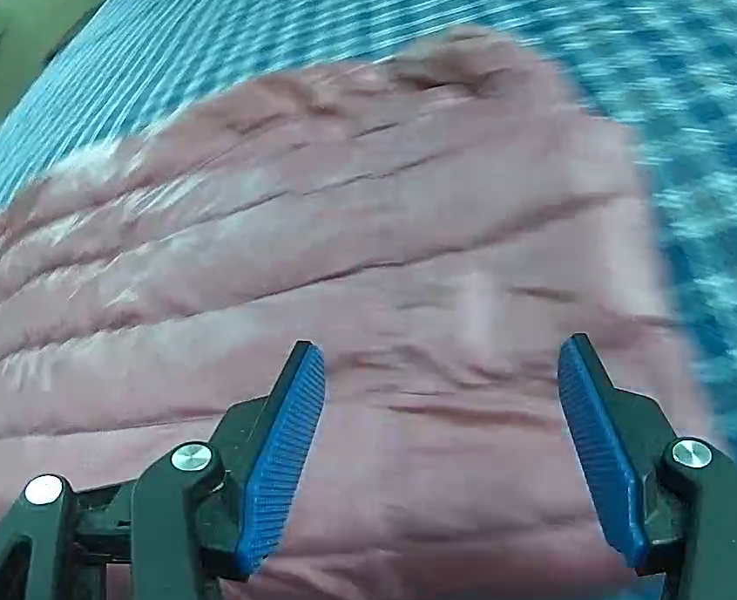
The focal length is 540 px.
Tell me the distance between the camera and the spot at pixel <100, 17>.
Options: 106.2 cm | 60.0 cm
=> 106.2 cm
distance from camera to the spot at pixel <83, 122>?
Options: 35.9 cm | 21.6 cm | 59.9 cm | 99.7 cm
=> 59.9 cm
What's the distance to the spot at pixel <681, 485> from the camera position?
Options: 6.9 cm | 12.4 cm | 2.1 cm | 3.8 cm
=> 6.9 cm
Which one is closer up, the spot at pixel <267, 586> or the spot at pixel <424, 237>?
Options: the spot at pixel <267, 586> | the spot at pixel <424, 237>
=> the spot at pixel <267, 586>
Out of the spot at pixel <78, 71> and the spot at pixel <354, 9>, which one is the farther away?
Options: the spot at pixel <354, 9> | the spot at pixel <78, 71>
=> the spot at pixel <78, 71>
